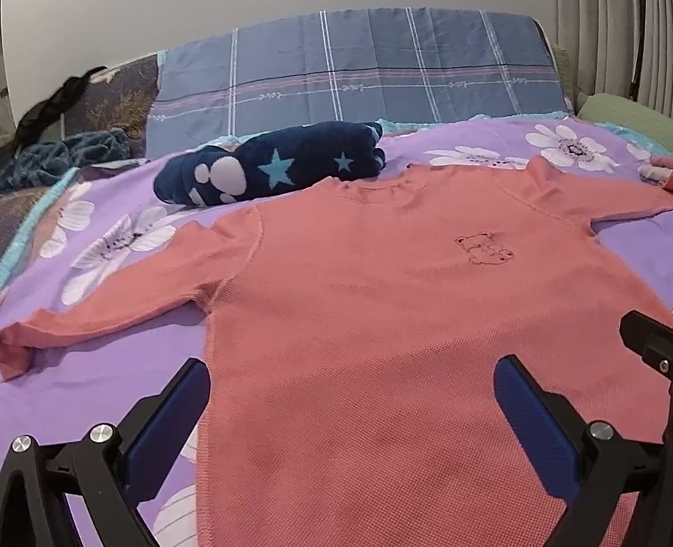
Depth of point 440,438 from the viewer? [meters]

0.169

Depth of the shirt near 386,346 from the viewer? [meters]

0.226

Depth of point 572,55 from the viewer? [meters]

1.065

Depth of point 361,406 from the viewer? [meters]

0.192

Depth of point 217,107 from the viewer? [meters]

0.891

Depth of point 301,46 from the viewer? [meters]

0.921

